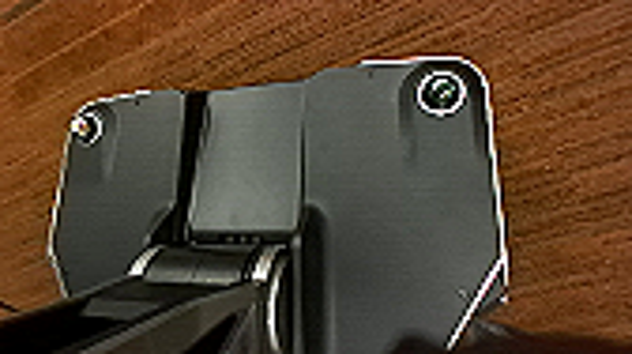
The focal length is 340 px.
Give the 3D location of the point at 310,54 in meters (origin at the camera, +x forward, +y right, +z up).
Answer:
(0.734, -0.010, 0.265)

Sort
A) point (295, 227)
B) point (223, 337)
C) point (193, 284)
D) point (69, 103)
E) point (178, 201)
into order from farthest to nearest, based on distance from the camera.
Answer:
point (69, 103), point (178, 201), point (295, 227), point (193, 284), point (223, 337)

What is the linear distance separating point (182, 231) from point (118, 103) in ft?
0.796

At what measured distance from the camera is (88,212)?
527 millimetres

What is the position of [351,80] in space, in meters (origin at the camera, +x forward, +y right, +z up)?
(0.434, 0.047, 0.123)

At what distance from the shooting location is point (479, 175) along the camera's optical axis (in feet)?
1.244

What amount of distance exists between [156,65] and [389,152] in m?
0.684

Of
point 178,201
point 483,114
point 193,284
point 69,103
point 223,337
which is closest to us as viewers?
point 223,337

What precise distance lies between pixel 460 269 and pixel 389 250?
7.7cm

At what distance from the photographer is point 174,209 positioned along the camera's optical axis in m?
0.491

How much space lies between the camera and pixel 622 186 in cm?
58.4

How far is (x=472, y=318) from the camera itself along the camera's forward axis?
0.359 m

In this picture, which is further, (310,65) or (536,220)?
(310,65)

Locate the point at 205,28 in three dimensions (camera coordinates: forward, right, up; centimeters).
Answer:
(80.4, -26.1, 35.3)

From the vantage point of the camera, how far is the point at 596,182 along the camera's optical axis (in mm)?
594

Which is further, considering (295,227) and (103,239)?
(103,239)

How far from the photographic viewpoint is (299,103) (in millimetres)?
482

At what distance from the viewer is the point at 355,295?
0.382 metres

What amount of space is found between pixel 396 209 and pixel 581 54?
1.673ft

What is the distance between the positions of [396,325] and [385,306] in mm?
22

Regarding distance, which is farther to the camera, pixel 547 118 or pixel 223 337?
pixel 547 118

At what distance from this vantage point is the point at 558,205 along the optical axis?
1.988 ft

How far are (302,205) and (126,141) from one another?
0.314 m
